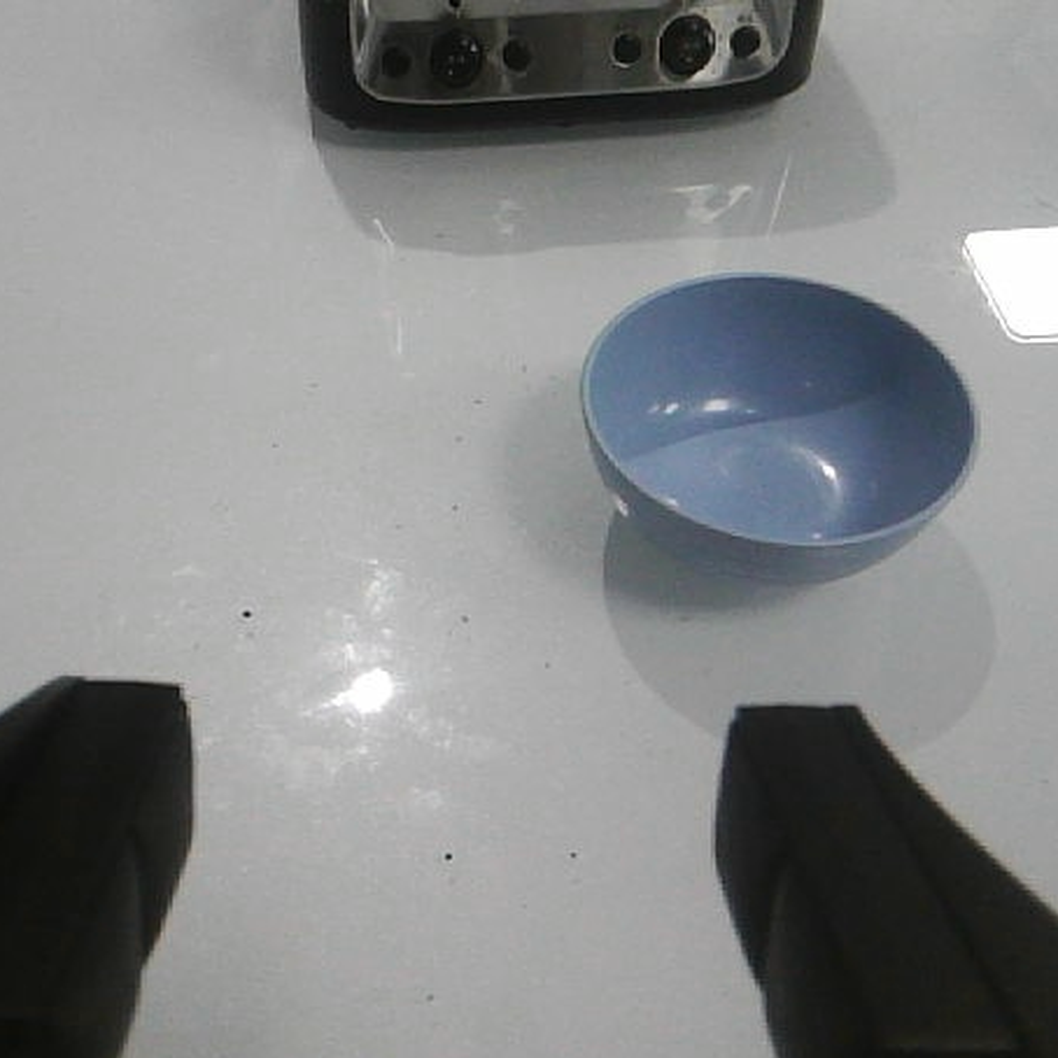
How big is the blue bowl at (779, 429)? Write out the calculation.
Actual span ≈ 13.0 cm
Opposite edges: (583, 390), (967, 467)
Apparent span = √((967 - 583)² + (467 - 390)²) = 392 px
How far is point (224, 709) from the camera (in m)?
0.384
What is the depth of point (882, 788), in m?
0.095
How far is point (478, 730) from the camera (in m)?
0.377
